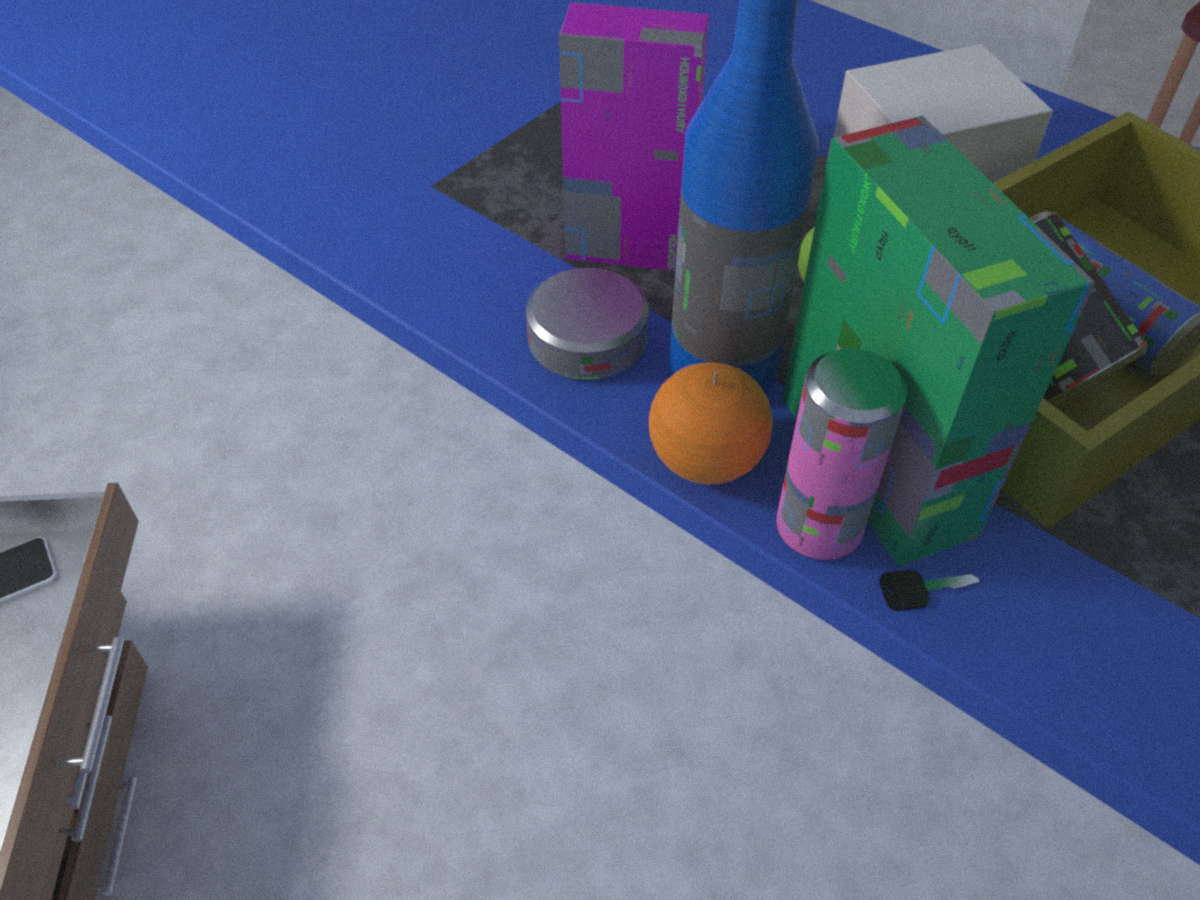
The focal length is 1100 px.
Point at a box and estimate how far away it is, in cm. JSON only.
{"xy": [938, 318], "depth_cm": 54.3}
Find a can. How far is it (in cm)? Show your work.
Position in the image: (839, 451)
Edges: (793, 439), (883, 468)
Size in the image = √((883 - 793)² + (468 - 439)²) = 95 px
Real size ≈ 5.1 cm
Distance = focal length · real size / size in the image = 1100 · 5.1 / 95 = 59.1 cm
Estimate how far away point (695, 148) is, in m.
0.61
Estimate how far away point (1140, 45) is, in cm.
275.3
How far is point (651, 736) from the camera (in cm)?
156.2
